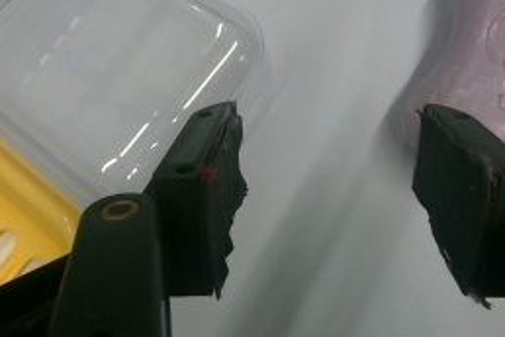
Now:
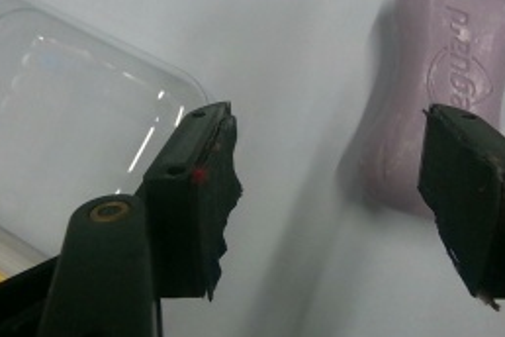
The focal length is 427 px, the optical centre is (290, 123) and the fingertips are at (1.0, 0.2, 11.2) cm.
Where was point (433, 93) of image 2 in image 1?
[492, 48]
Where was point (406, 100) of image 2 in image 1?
[463, 53]
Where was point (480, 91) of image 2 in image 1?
out of view
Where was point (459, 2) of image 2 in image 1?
out of view
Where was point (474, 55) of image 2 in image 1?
out of view
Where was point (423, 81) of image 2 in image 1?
[483, 36]
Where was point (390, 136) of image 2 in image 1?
[444, 84]
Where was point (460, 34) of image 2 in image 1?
out of view
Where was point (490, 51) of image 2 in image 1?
out of view
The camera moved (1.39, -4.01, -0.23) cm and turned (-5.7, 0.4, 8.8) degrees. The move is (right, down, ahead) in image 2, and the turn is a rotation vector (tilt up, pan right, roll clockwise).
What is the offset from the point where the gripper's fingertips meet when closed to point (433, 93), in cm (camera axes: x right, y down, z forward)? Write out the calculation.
Same point in image 1: (492, 48)
Lens distortion: small
Without the rotation = (492, 48) rotated by (5.7, -0.4, -8.8) degrees = (476, -27)
Disparity in y = -27 - 93 = -120 px
Pixels from centre = -27 - 123 = -150 px
Depth = (focal length * move down - pixels from centre * move ahead) / disparity = (427 * (-4.01) - (-150) * (-0.23)) / (-120) = (-1712.27 - 34.5) / (-120) = -1746.77 / (-120) = 14.6 cm
Right of the camera = (x - centre x) * depth / focal length = (433 - 290) * 14.6 / 427 = 4.9 cm
Down from the camera = (y - centre y) * depth / focal length = (93 - 123) * 14.6 / 427 = -1.0 cm
Offset = (right, down, depth) - fingertips = (4.9, -1.0, 14.6) - (1.0, 0.2, 11.2) = (3.9, -1.2, 3.4) cm
If I closed now, would that point be between the fingertips? no
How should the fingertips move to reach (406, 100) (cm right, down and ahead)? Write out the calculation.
Same point in image 1: (463, 53)
Lens distortion: small
Without the rotation = (463, 53) rotated by (5.7, -0.4, -8.8) degrees = (447, -17)
Disparity in y = -17 - 100 = -117 px
Pixels from centre = -17 - 123 = -140 px
Depth = (focal length * move down - pixels from centre * move ahead) / disparity = (427 * (-4.01) - (-140) * (-0.23)) / (-117) = (-1712.27 - 32.2) / (-117) = -1744.47 / (-117) = 14.9 cm
Right of the camera = (x - centre x) * depth / focal length = (406 - 290) * 14.9 / 427 = 4.0 cm
Down from the camera = (y - centre y) * depth / focal length = (100 - 123) * 14.9 / 427 = -0.8 cm
Offset = (right, down, depth) - fingertips = (4.0, -0.8, 14.9) - (1.0, 0.2, 11.2) = (3.0, -1.0, 3.7) cm
If I closed now, would that point be between the fingertips? no
